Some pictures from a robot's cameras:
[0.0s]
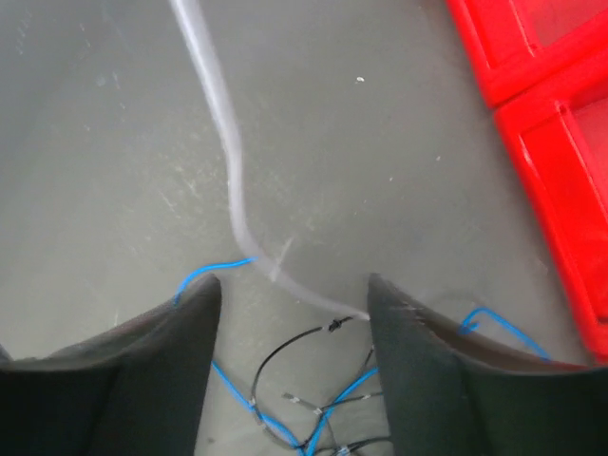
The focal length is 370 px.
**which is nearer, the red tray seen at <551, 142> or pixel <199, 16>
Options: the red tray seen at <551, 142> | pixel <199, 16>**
the red tray seen at <551, 142>

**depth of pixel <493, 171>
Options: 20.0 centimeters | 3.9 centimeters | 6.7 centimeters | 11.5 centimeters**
20.0 centimeters

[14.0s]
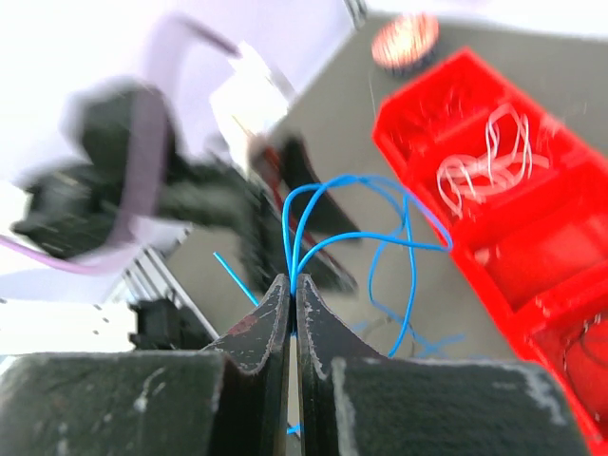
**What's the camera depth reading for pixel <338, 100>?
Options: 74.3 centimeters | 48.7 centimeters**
74.3 centimeters

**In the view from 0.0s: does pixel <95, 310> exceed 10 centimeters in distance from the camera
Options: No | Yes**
Yes

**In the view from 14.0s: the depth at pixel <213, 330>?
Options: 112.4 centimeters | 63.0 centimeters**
63.0 centimeters

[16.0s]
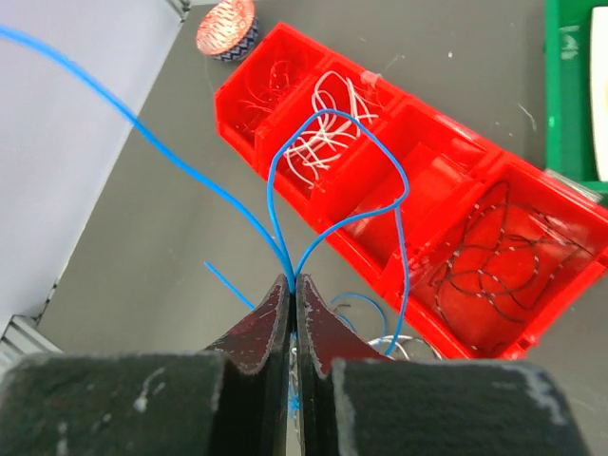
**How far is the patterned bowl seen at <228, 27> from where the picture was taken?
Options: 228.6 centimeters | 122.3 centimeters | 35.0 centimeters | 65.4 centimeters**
65.4 centimeters

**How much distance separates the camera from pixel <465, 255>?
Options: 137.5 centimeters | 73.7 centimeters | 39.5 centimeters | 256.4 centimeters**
39.5 centimeters

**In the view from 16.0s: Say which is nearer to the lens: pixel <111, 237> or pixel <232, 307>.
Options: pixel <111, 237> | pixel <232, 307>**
pixel <232, 307>

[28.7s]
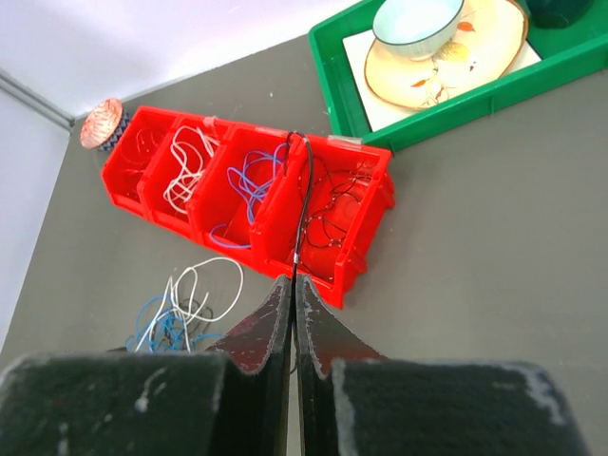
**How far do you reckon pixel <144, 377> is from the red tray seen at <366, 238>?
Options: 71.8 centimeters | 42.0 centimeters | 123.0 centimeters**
42.0 centimeters

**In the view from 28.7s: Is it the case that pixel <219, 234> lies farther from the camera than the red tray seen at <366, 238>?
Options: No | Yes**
Yes

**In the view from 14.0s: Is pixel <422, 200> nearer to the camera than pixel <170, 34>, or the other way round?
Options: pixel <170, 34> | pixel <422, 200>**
pixel <422, 200>

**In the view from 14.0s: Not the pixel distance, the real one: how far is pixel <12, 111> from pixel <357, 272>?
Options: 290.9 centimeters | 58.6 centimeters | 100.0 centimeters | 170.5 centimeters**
58.6 centimeters

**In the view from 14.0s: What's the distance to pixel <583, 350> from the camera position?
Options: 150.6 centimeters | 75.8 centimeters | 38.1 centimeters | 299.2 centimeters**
38.1 centimeters

